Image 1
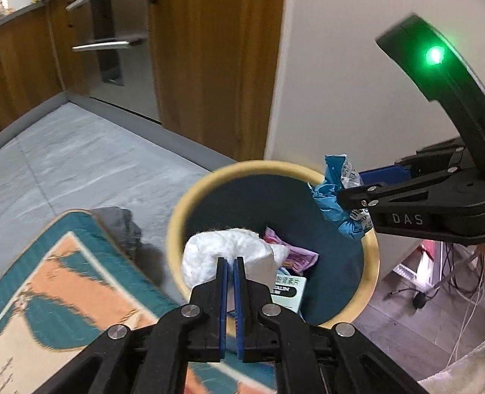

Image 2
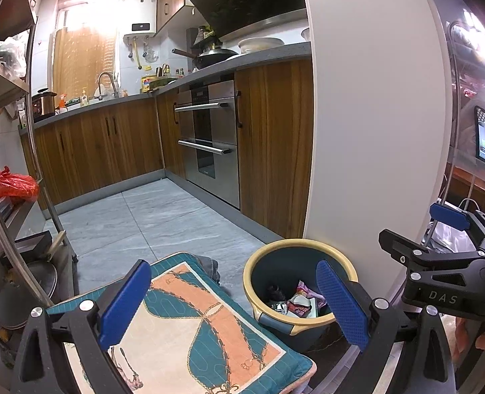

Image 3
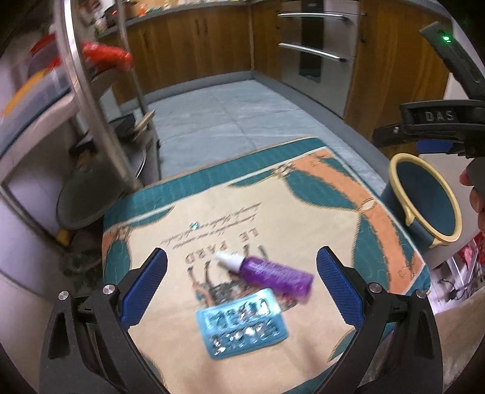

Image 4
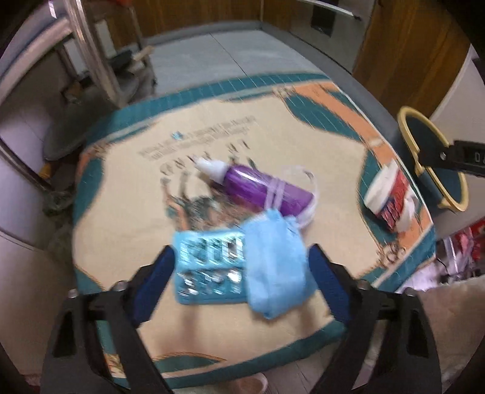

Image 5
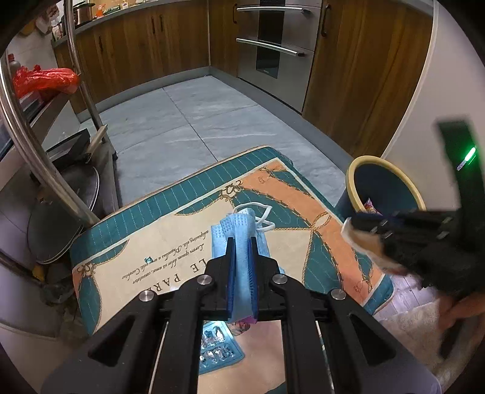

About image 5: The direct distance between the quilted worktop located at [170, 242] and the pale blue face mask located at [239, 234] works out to 8.1 inches.
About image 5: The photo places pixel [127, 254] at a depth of 10.6 inches.
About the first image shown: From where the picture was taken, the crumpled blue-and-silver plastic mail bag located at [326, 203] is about 8.0 inches away.
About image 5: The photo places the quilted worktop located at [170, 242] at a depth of 11.4 inches.
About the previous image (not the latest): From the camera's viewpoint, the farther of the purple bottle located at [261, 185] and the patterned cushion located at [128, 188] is the patterned cushion.
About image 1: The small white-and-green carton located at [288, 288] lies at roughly 14.3 inches from the camera.
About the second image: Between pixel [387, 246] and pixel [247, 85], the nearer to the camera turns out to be pixel [387, 246].
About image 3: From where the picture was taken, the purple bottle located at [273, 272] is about 8.1 inches away.
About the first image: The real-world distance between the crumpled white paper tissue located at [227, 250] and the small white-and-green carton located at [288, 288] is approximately 10.9 inches.
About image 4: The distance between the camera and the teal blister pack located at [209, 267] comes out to 6.2 inches.
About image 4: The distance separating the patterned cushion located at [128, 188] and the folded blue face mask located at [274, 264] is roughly 7.6 inches.
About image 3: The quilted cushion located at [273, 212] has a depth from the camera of 11.7 inches.
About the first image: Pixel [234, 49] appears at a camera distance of 16.2 inches.
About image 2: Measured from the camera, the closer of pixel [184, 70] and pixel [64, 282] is pixel [64, 282].
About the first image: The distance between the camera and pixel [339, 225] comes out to 8.0 inches.
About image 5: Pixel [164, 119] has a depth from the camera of 37.2 inches.
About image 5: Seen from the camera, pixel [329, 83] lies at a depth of 22.1 inches.
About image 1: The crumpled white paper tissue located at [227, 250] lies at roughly 5.1 inches from the camera.
